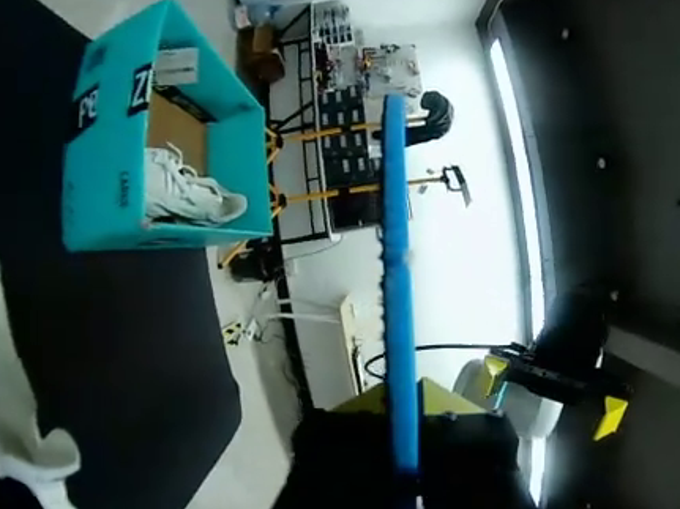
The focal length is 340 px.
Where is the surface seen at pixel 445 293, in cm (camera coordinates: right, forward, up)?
(100.0, 303.2, -37.7)

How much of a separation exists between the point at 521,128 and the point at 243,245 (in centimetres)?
258.1

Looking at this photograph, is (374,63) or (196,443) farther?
(374,63)

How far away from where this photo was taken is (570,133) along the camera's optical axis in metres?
2.566

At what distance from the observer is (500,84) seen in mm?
2629

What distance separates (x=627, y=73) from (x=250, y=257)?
352.1 centimetres

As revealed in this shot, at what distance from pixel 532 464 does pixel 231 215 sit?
377.1 cm

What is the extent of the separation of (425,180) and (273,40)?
2148 mm

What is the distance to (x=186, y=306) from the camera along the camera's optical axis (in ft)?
1.876

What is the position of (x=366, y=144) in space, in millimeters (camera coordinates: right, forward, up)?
(204, 2689, 929)

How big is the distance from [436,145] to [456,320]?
1.720m

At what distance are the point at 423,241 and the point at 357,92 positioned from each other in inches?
59.70

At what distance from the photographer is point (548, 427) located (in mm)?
344

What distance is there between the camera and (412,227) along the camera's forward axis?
119.83 inches

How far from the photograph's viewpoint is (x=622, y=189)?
214.8 centimetres

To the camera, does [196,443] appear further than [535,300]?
No

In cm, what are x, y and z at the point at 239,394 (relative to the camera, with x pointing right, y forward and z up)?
(-24.4, 69.3, -31.5)

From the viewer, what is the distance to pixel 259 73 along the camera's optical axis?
2.906m

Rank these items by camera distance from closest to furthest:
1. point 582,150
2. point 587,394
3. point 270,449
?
point 587,394, point 270,449, point 582,150

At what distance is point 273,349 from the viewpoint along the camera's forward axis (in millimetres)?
2941

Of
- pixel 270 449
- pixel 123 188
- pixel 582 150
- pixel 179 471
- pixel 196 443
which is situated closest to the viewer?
pixel 123 188

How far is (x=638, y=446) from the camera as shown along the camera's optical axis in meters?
1.831
